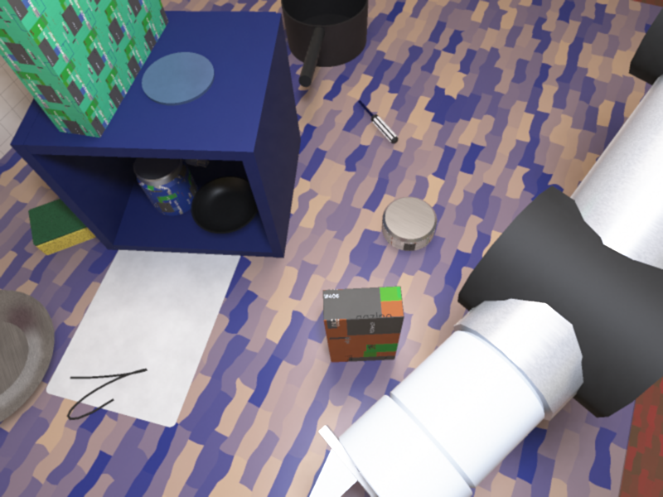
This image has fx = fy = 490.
A straight line from the jar located at (166,184) to the surface at (65,220) would be 192 mm long.
The bowl located at (224,205) appears at a camera distance of 808 mm.
Out of the jar located at (166,184) and the screwdriver located at (381,125), the one further from the camera is the screwdriver.
Comparing the surface at (169,2) with the surface at (608,175), the object at greater depth is the surface at (169,2).
